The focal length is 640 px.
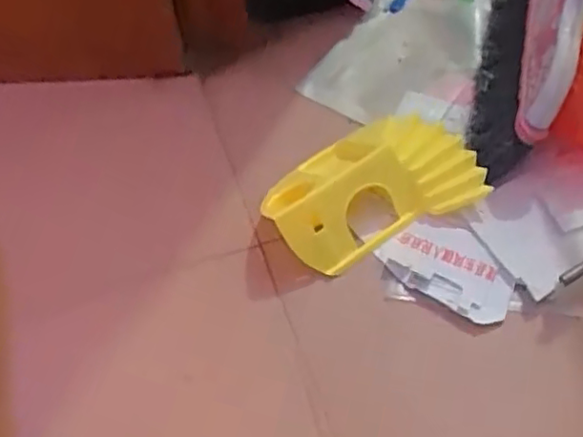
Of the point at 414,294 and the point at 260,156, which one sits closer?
the point at 414,294

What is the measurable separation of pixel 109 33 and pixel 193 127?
0.149 metres

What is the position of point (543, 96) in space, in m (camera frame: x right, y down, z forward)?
(0.269, -0.130, 0.671)

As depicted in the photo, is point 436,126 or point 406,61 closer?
point 436,126

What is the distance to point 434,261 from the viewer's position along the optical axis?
68.4 centimetres

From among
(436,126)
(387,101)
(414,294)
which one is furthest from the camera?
(387,101)

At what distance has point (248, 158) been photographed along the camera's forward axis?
916mm

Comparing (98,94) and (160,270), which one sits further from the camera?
(98,94)

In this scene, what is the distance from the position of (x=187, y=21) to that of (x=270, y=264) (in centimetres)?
33.8

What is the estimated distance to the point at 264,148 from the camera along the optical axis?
898mm

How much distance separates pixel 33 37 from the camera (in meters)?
0.848

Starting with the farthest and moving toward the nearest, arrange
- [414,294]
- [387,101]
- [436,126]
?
[387,101], [436,126], [414,294]

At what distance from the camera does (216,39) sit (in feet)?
2.720

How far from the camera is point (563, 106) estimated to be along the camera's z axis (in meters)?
0.703

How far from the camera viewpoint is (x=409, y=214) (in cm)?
72.2

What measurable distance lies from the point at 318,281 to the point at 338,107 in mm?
244

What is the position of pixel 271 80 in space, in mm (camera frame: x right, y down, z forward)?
(-23, -173, 832)

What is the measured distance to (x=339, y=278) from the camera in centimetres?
68.4

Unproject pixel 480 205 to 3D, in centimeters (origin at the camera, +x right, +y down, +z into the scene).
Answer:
(21.4, -1.5, 71.3)

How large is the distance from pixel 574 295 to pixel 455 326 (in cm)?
13.2

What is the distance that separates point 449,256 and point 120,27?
48.6 centimetres

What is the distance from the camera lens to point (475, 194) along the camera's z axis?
2.322 feet

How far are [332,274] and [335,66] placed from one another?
0.329 metres
